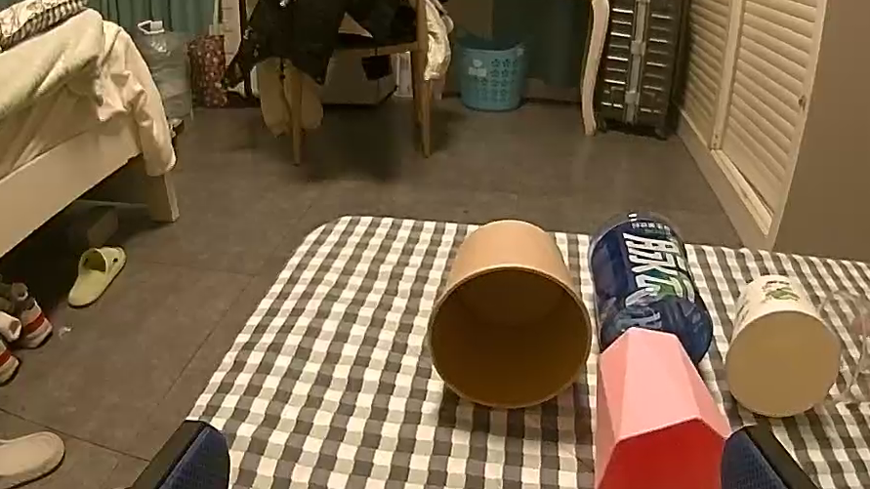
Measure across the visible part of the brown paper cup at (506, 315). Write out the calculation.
True size ≈ 9.4 cm
Edges: (430, 348), (575, 286)
Size in the image = √((575 - 430)² + (348 - 286)²) = 158 px
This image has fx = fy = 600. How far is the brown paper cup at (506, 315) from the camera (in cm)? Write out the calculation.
Depth = focal length · true size / size in the image = 600 · 9.4 / 158 = 35.7 cm
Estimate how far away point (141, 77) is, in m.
1.33
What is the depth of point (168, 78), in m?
2.35
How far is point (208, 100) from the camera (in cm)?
258.6
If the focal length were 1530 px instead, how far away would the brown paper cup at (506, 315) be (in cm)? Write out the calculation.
Depth = focal length · true size / size in the image = 1530 · 9.4 / 158 = 91.0 cm
